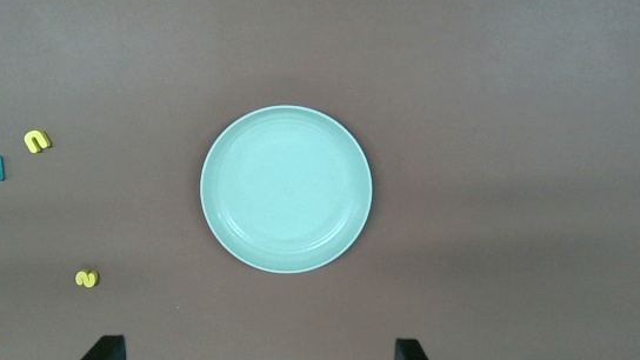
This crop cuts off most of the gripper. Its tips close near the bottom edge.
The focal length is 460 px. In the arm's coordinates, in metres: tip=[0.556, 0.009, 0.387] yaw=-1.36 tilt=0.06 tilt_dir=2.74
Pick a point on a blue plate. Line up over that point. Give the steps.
Blue plate: at (285, 180)
Spot straight below the gripper: (293, 180)
Error right in the picture ~ -0.009 m
Error up in the picture ~ 0.000 m
Picture right, in the arm's axes = (cos(yaw), sin(yaw)) = (cos(-1.36), sin(-1.36)) = (0.209, -0.978)
Picture up, in the arm's axes = (-sin(yaw), cos(yaw)) = (0.978, 0.209)
Move = error right * picture right + error up * picture up = -0.009 * (0.209, -0.978) + 0.000 * (0.978, 0.209) = (-0.002, 0.009) m
New position = tip + move = (0.556, 0.009) + (-0.002, 0.009) = (0.554, 0.018) m
Length of the move = sqrt((-0.002)**2 + 0.009**2) = 0.009 m
Already lined up (within 0.02 m)? 0.009 < 0.02, so yes
